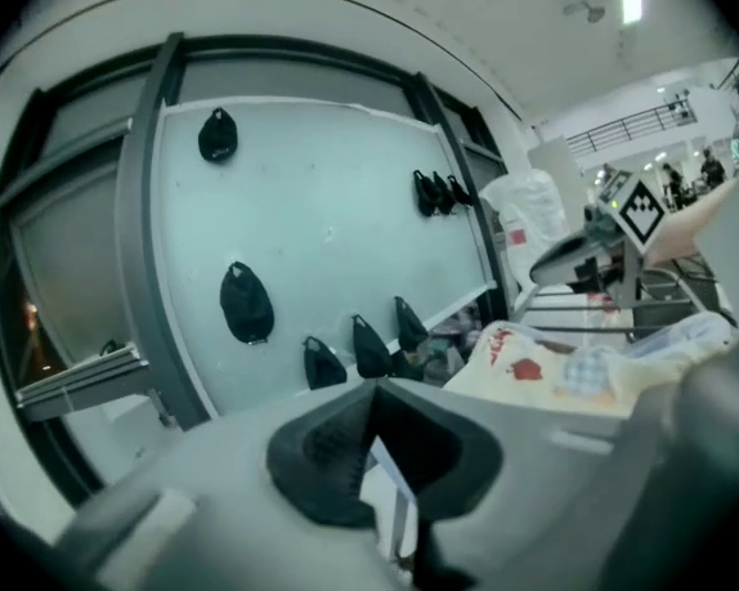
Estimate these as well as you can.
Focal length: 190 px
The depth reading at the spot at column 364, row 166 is 30.0 inches.
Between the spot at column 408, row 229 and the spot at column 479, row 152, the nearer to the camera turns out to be the spot at column 408, row 229.
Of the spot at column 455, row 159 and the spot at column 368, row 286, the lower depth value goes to the spot at column 368, row 286.
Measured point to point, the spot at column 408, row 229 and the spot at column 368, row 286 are 13.6 inches apart.
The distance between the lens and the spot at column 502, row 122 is 52.4 inches.
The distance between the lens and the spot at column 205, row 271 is 19.0 inches.
